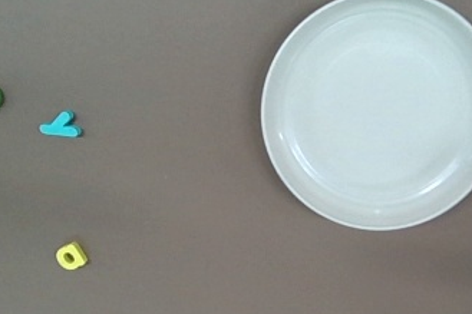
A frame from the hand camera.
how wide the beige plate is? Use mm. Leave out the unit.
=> 199
